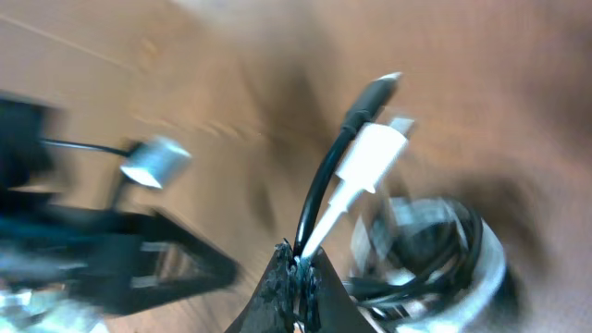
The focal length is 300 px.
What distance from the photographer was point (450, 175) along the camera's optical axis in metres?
0.24

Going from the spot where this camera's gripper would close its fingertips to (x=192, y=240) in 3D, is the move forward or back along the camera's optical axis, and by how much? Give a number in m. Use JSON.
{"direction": "forward", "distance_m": 0.111}

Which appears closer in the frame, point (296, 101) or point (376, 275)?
point (376, 275)

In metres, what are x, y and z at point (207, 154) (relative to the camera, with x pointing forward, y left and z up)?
(0.506, 0.144, 0.018)

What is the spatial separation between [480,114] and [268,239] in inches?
10.08

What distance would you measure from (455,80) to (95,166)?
84.1 centimetres

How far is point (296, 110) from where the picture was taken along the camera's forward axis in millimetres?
384

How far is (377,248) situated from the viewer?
270 mm

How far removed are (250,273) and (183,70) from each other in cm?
47.8

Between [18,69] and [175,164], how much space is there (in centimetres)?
66.9

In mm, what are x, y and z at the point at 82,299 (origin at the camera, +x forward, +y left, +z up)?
(181, 128, -82)

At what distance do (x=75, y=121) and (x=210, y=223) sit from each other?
53.6 centimetres

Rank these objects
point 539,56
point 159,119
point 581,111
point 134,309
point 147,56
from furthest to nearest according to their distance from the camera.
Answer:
point 147,56 → point 159,119 → point 539,56 → point 581,111 → point 134,309

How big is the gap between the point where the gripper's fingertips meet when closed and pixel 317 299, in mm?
34

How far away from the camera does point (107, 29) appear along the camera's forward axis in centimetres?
74.3

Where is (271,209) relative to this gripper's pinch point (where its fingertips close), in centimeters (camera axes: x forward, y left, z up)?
(28.0, 2.7, -2.1)

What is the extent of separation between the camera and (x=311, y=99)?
1.218 feet

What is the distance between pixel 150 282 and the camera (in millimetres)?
187

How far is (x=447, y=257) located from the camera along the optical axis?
0.23 metres

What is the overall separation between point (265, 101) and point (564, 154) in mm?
334

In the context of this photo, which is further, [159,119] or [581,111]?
[159,119]

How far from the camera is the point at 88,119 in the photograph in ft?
2.46

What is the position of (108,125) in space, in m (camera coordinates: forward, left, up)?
(0.782, 0.484, 0.104)

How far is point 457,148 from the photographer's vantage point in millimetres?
245

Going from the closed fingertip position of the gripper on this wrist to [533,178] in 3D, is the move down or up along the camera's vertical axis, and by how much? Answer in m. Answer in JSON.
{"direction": "up", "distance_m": 0.025}

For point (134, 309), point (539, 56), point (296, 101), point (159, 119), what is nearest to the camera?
point (134, 309)

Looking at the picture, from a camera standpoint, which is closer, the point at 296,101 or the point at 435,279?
the point at 435,279
